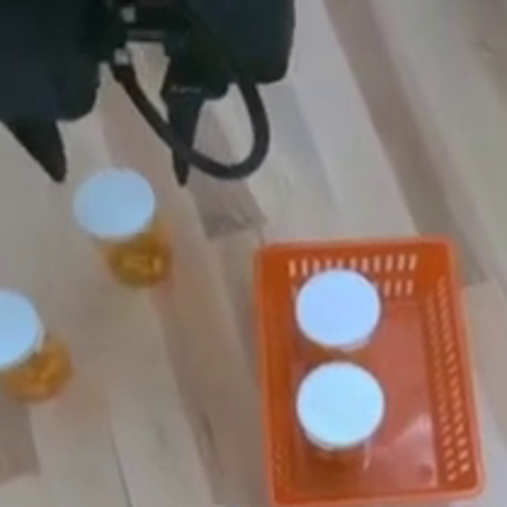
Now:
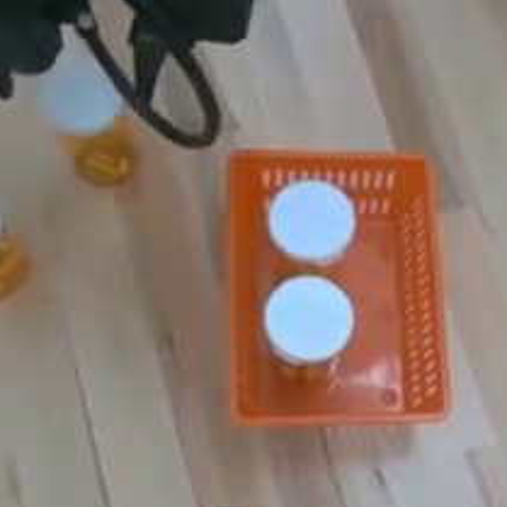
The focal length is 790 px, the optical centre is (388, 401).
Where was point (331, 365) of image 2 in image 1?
[364, 447]
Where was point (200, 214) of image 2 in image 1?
[232, 307]
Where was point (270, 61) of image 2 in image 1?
[293, 159]
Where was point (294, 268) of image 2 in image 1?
[324, 354]
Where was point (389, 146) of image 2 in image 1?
[411, 230]
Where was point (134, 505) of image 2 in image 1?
out of view
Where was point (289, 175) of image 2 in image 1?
[315, 265]
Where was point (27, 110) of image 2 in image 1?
[67, 219]
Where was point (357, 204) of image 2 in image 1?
[382, 288]
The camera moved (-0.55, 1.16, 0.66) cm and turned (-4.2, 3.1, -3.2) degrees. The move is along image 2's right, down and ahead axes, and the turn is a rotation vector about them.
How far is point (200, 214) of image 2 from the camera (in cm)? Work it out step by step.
Match in image 1: (232, 307)
Lens distortion: small
Without the rotation = (232, 307) rotated by (4.2, -3.1, 3.2) degrees = (192, 236)
Parallax in y = 236 - 214 = 22 px
Pixels from centre = 236 - 401 = -165 px
Depth = (focal length * move down - pixels from centre * move ahead) / parallax = (790 * 1.16 - (-165) * 0.66) / 22 = (916.4 - (-108.9)) / 22 = 1025.3 / 22 = 46.6 cm
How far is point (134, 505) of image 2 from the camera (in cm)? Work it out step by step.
Match in image 1: out of view, so can't triangulate
Depth ~ 42.8 cm
